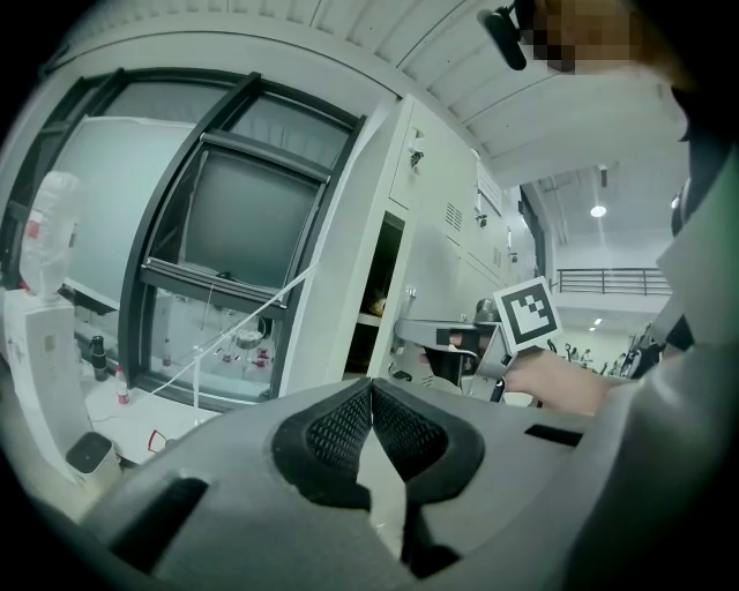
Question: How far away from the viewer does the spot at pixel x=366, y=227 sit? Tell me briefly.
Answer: Maybe 31 centimetres.

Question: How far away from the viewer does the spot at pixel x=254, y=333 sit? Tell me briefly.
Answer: Maybe 120 centimetres.

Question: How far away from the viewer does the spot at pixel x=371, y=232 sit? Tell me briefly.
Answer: Maybe 32 centimetres.

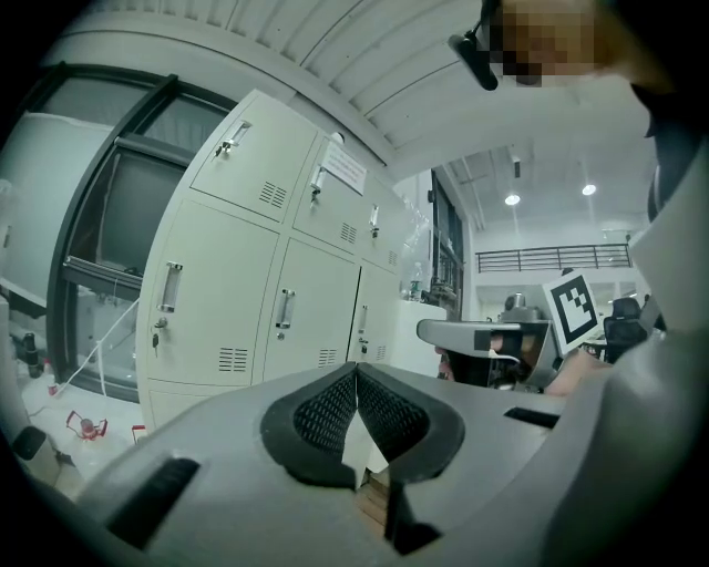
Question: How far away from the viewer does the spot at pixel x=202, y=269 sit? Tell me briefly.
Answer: Maybe 30 centimetres.

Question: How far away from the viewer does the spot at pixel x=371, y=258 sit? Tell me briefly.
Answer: Maybe 70 centimetres.

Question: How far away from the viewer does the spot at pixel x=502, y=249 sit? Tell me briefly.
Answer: Maybe 473 centimetres.

